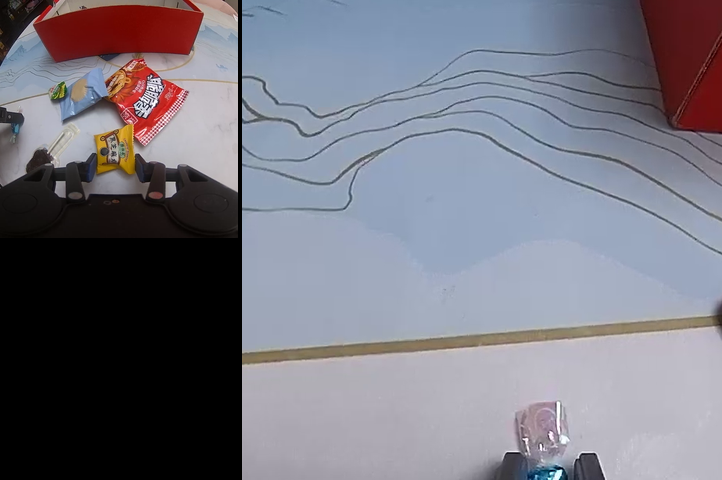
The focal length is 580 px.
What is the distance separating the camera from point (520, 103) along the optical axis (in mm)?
217

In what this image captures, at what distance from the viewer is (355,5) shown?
9.37 inches

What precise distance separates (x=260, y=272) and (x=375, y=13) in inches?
4.76

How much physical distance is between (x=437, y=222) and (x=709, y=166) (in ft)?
0.341

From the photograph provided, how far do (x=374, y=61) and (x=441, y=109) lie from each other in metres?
0.037

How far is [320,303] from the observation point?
18.3 cm

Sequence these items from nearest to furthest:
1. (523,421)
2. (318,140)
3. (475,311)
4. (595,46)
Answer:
(523,421) → (475,311) → (318,140) → (595,46)

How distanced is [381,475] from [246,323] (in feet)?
0.218

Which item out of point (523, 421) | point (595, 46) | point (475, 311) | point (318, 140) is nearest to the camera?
point (523, 421)

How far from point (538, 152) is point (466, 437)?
10.2cm

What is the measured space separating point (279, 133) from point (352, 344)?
87mm

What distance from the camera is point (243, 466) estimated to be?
0.526 ft

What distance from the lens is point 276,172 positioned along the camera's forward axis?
7.98 inches

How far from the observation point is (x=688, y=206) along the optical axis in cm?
20.2

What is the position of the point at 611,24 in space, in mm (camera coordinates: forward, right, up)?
(238, 53, 95)

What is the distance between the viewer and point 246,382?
0.171m

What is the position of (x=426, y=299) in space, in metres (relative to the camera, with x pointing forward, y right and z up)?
(0.184, -0.018, -0.019)

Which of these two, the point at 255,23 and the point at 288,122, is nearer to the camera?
the point at 288,122

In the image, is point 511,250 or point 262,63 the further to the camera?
point 262,63

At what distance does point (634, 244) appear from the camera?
0.195 metres

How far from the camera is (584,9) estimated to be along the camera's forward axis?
0.241m

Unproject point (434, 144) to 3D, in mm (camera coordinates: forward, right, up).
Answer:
(208, -17, 35)

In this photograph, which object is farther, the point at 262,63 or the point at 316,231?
the point at 262,63
